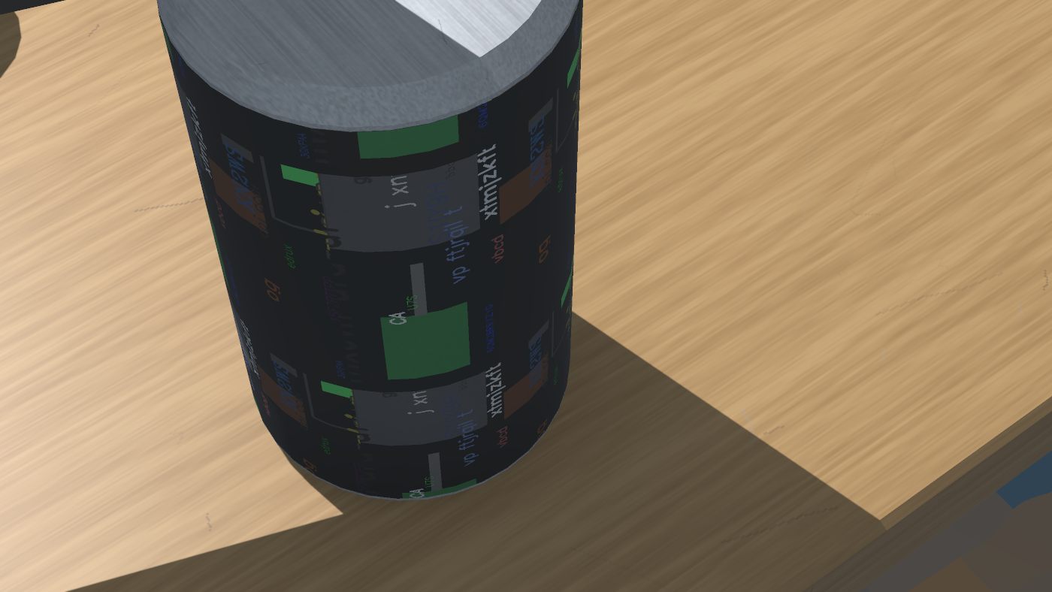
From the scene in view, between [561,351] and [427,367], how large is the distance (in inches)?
1.64

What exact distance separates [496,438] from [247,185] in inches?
3.40

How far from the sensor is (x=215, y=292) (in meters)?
0.380

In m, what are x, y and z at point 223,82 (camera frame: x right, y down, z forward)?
(-0.044, -0.031, 0.257)

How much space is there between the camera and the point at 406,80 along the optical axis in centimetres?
25.3

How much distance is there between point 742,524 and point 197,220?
0.453ft

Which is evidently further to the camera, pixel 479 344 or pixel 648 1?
pixel 648 1

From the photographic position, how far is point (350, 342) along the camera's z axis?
0.301 meters

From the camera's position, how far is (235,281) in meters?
0.309

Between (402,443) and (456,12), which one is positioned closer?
(456,12)

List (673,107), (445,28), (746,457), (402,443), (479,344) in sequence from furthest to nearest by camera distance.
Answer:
(673,107) → (746,457) → (402,443) → (479,344) → (445,28)

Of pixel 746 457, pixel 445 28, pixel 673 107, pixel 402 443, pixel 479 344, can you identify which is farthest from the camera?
pixel 673 107

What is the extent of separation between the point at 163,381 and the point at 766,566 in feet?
0.425

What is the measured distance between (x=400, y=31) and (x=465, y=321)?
6.1cm

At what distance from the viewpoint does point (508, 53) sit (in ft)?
0.844

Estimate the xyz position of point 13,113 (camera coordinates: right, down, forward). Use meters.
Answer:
(-0.119, -0.042, 0.409)

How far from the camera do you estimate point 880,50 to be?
420 mm

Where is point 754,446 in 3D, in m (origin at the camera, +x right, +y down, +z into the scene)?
(0.047, 0.031, 0.358)

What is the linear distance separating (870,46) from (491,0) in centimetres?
18.2

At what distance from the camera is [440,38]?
25.7 cm

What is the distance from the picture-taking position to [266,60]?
0.836ft

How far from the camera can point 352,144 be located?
25.6 centimetres
